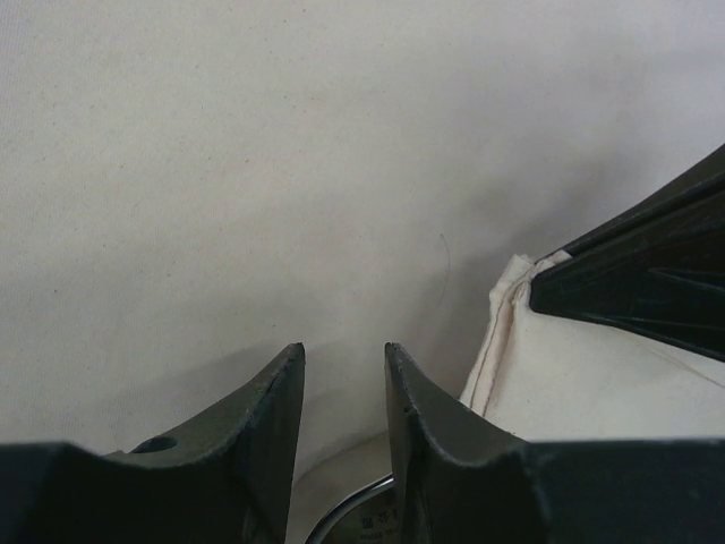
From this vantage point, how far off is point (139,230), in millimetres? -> 152 millimetres
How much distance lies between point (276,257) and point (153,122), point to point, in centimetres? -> 6.4 centimetres
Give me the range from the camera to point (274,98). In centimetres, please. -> 17.2 centimetres
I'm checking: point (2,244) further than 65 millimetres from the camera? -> yes
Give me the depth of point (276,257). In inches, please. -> 6.7 inches
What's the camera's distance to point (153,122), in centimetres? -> 15.5 centimetres
